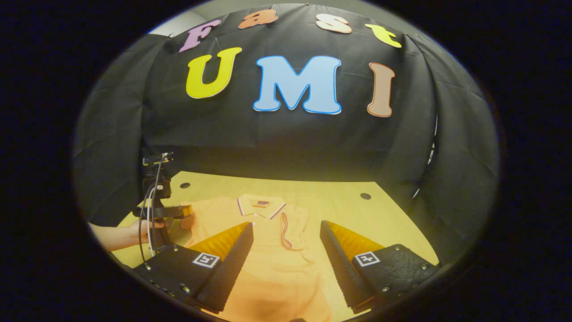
Weighing the table @ column 379, row 214 against the shirt @ column 277, row 264 for camera distance, the nearer is the shirt.
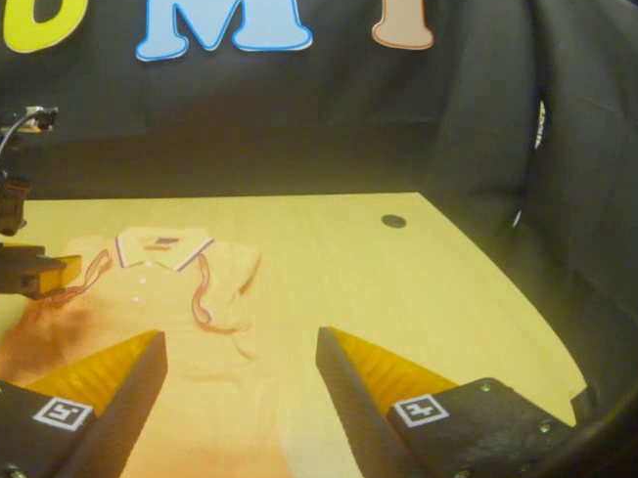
Weighing the shirt @ column 162, row 315 against the surface at column 448, row 142 for camera distance, the nearer is the shirt @ column 162, row 315.
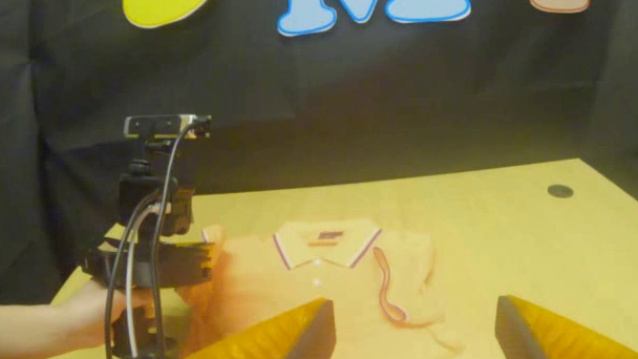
Weighing the surface at column 289, row 130 against the surface at column 438, row 260 for camera distance, the nearer is the surface at column 438, row 260.
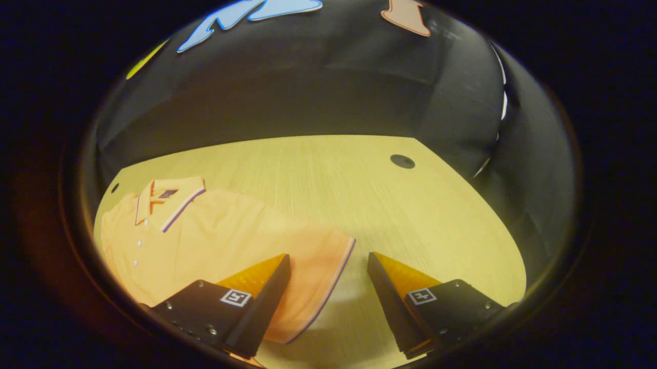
Weighing the surface at column 269, row 248 against the surface at column 239, row 186 for camera distance, the nearer is the surface at column 269, row 248.
